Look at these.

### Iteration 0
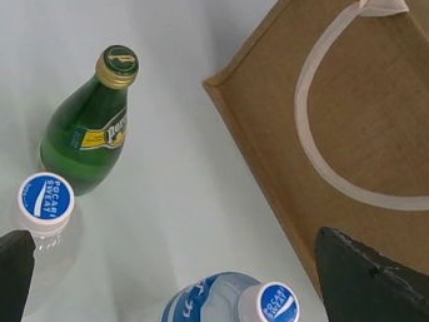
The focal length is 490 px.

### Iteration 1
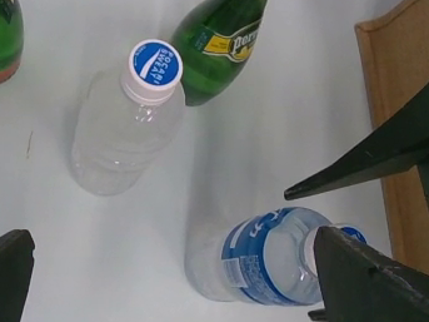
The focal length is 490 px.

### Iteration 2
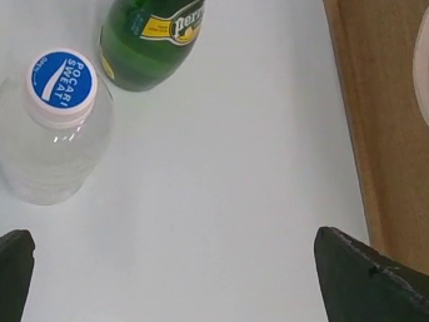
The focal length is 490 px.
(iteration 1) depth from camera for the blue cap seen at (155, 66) 10.1in

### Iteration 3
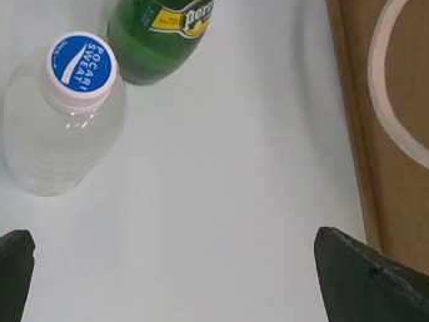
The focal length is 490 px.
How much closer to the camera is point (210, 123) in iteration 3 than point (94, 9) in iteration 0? 5.1in
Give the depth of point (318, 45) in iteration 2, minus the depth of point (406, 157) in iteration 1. 10.2in

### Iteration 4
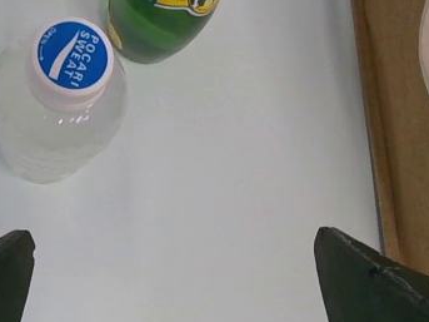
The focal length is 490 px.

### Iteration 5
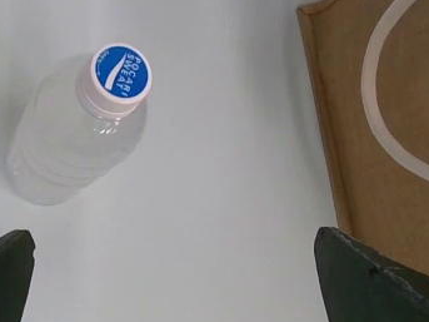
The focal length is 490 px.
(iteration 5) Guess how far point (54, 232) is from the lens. 15.1in
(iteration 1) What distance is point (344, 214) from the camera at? 20.3in
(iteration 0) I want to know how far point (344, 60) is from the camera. 17.2in
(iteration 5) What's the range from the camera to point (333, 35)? 21.1in
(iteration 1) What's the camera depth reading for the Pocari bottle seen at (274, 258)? 11.6in
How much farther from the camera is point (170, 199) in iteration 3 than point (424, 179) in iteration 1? 5.6in
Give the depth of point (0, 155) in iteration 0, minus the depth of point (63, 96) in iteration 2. 9.9in
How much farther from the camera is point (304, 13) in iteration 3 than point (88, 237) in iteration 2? 4.8in
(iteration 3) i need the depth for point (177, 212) 16.5in
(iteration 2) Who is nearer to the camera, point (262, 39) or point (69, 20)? point (69, 20)
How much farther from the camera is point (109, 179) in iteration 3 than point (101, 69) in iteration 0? 2.9in
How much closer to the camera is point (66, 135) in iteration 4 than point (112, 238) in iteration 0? 10.3in
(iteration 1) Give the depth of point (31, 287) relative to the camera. 15.5in
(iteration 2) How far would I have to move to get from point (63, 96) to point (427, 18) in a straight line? 11.7in
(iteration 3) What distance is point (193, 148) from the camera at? 17.1in
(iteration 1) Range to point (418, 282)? 4.0in
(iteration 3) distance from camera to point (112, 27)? 14.5in
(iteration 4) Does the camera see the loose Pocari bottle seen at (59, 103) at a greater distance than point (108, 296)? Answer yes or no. no
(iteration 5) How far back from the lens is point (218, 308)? 17.3in
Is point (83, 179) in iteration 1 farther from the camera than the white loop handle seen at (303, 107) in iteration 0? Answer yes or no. no
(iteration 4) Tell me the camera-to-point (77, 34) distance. 6.8in
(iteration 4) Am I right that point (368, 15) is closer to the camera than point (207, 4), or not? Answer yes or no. no
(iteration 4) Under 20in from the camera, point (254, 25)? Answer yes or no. yes
